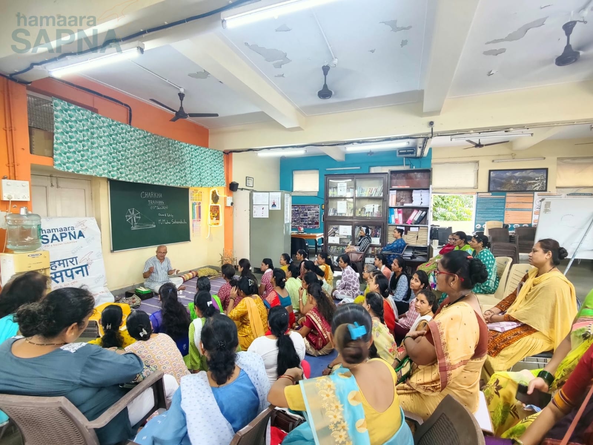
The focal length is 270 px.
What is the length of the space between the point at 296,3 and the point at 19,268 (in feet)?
12.1

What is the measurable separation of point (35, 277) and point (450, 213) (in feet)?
30.0

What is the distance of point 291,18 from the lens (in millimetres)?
2527

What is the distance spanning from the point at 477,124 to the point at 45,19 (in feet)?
17.5

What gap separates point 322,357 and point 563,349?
1.90 m

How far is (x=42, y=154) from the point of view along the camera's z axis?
11.0ft

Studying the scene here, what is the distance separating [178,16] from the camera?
2023mm

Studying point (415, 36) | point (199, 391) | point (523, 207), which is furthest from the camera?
point (523, 207)

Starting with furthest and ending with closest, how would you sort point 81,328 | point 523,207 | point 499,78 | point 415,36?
point 523,207 > point 499,78 > point 415,36 > point 81,328

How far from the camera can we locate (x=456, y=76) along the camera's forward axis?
3.58 metres

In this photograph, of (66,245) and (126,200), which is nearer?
(66,245)

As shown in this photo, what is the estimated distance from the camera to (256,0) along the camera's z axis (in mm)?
1816

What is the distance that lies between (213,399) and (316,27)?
3.16 m

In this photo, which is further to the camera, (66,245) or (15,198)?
(66,245)

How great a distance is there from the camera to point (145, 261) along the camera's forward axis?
4816 mm

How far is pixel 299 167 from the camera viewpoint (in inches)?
344

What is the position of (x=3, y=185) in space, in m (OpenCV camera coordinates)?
(-3.21, -0.40, 2.91)

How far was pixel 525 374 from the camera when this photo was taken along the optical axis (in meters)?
1.50

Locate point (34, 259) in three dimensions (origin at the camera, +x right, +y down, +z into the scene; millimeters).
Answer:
(-2898, 412, 2938)

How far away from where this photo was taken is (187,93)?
170 inches

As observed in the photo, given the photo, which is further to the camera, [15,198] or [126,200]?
[126,200]

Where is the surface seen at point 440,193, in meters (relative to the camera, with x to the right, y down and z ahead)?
(4.41, -0.88, 8.12)

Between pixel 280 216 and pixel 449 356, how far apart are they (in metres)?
5.23
